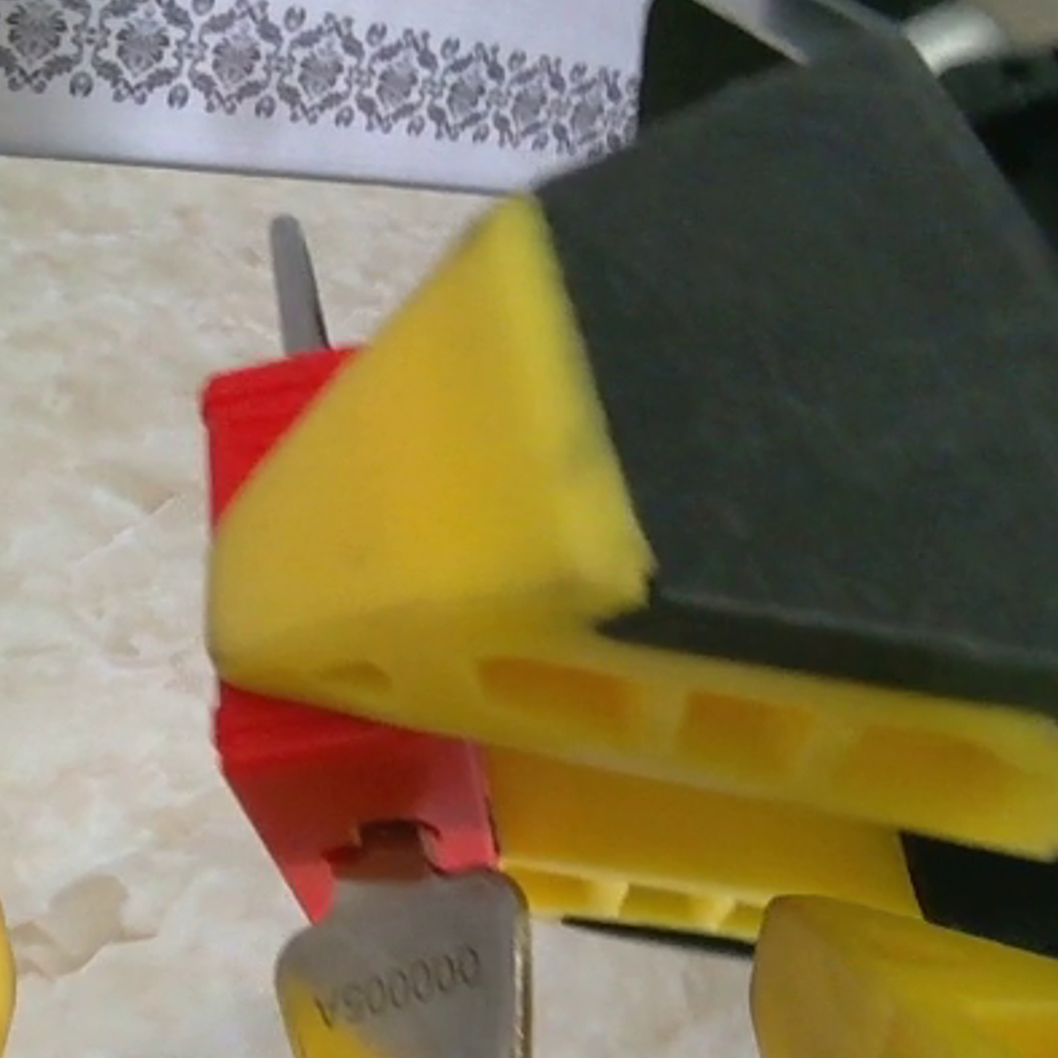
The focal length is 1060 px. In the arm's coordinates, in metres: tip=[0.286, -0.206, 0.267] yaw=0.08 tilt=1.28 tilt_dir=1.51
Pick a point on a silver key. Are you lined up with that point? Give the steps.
Silver key: pixel (406, 981)
Going straight down, the gripper lands at: (383, 944)
Error right in the image ≈ 0.000 m
Error up in the image ≈ -0.005 m
Image right, in the arm's axes = (cos(yaw), sin(yaw)) = (cos(0.08), sin(0.08)) = (0.997, 0.080)
Image up, in the arm's axes = (-sin(yaw), cos(yaw)) = (-0.080, 0.997)
Move = error right * image right + error up * image up = 0.000 * (0.997, 0.080) + (-0.005) * (-0.080, 0.997) = (0.000, -0.005) m
Target = tip + move = (0.286, -0.206) + (0.000, -0.005) = (0.286, -0.211) m
Distance to move = sqrt(0.000^2 + (-0.005)^2) = 0.005 m
Lined up (within 0.02 m)? 0.005 < 0.02, so yes
